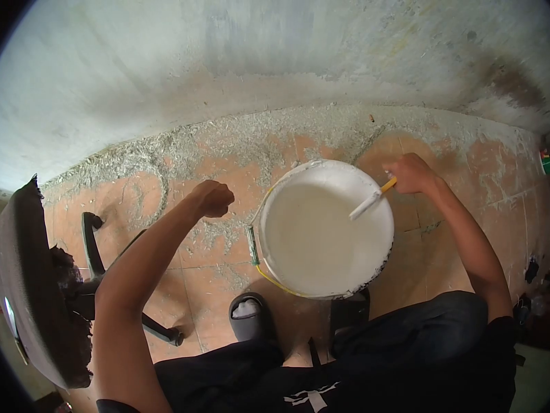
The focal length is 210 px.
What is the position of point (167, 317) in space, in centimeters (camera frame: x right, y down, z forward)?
(-35.6, 35.9, 55.6)

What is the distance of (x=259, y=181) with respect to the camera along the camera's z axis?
0.626 metres

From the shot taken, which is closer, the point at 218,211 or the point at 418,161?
the point at 418,161

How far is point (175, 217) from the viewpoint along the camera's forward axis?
0.316 metres

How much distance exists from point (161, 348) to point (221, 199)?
23.32 inches

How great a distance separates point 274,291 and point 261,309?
70 mm

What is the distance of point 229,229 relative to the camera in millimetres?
603

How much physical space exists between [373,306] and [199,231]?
0.583m

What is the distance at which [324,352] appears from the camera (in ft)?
1.777

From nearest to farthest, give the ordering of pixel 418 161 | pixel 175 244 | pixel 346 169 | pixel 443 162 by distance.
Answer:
pixel 175 244 < pixel 418 161 < pixel 346 169 < pixel 443 162

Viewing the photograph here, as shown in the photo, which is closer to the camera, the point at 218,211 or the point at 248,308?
the point at 218,211

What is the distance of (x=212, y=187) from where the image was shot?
0.430 m

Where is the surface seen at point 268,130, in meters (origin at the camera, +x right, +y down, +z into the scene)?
(-0.023, -0.246, 0.653)

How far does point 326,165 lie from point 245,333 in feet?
1.586

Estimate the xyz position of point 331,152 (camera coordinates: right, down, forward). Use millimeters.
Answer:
(178, -172, 641)

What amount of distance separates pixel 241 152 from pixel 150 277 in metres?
0.483

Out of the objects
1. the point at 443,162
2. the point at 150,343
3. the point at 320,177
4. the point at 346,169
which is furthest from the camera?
the point at 443,162

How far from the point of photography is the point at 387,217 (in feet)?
1.365

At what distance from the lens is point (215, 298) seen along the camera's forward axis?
572 mm

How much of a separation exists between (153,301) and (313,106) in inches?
33.43

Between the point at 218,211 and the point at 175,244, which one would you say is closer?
the point at 175,244

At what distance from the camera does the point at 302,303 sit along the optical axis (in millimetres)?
567

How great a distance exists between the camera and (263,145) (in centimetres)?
64.3
